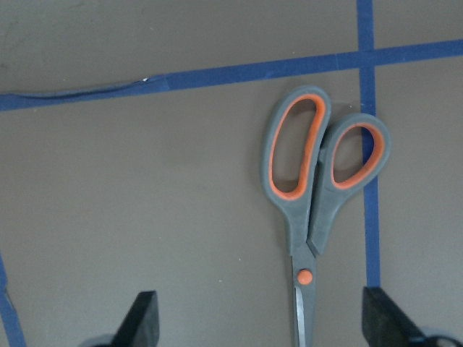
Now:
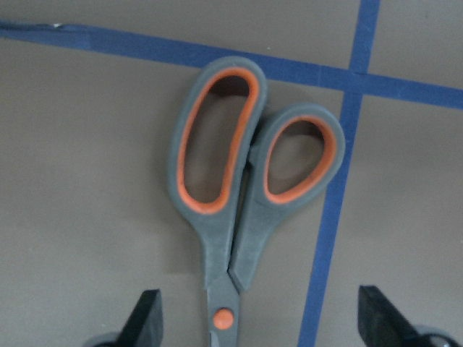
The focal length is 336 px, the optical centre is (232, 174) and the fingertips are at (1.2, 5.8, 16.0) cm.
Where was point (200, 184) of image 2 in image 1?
[283, 178]
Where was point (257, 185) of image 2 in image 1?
[326, 177]
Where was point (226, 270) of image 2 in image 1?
[305, 240]
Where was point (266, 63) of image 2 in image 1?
[294, 64]
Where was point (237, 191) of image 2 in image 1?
[312, 182]
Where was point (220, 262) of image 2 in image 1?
[301, 234]
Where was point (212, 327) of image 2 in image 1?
[296, 283]
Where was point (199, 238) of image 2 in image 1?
[285, 218]
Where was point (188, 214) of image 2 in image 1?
[277, 201]
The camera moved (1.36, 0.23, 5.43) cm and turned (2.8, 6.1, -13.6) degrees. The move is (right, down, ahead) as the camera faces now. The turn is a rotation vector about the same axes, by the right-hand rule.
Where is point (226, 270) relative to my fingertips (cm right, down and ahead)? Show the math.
In image 1: (305, 240)
Lens distortion: small
Without the rotation = (305, 240) rotated by (-2.8, -6.1, 13.6) degrees = (250, 267)
Disparity in x = 250 - 226 = 24 px
Pixels from centre = 250 - 232 = 18 px
Depth = (focal length × move right - pixels from centre × move ahead) / disparity = (336 × 1.36 - 18 × 5.43) / 24 = (456.96 - 97.74) / 24 = 359.22 / 24 = 15.0 cm
Right of the camera = (x - centre x) × depth / focal length = (226 - 232) × 15.0 / 336 = -0.3 cm
Down from the camera = (y - centre y) × depth / focal length = (270 - 174) × 15.0 / 336 = 4.3 cm
Offset = (right, down, depth) - fingertips = (-0.3, 4.3, 15.0) - (1.2, 5.8, 16.0) = (-1.5, -1.5, -1.0) cm
Between the fingers? maybe
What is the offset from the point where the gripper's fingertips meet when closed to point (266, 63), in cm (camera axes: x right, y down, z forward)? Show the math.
In image 1: (294, 64)
Lens distortion: small
Without the rotation = (294, 64) rotated by (-2.8, -6.1, 13.6) degrees = (279, 96)
Disparity in y = 96 - 63 = 33 px
Pixels from centre = 96 - 174 = -78 px
Depth = (focal length × move down - pixels from centre × move ahead) / disparity = (336 × 0.23 - (-78) × 5.43) / 33 = (77.28 - (-423.54)) / 33 = 500.82 / 33 = 15.2 cm
Right of the camera = (x - centre x) × depth / focal length = (266 - 232) × 15.2 / 336 = 1.5 cm
Down from the camera = (y - centre y) × depth / focal length = (63 - 174) × 15.2 / 336 = -5.0 cm
Offset = (right, down, depth) - fingertips = (1.5, -5.0, 15.2) - (1.2, 5.8, 16.0) = (0.3, -10.8, -0.8) cm
Between the fingers? no
